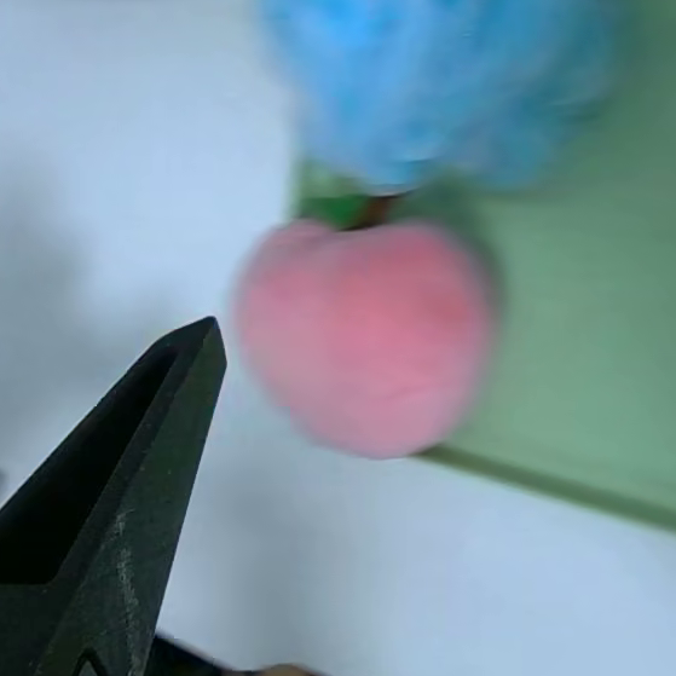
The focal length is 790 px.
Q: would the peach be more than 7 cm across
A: Yes.
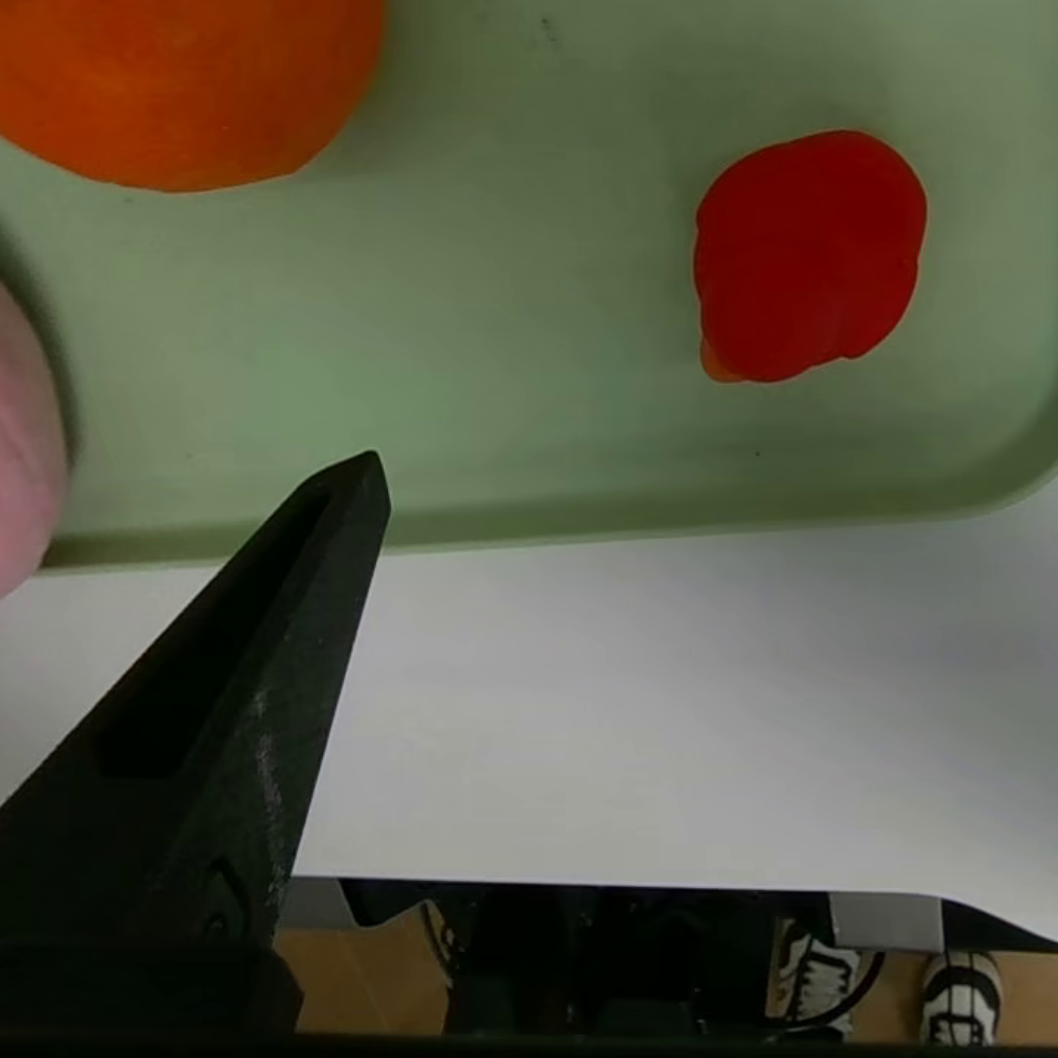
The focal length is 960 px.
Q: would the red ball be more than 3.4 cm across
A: Yes.
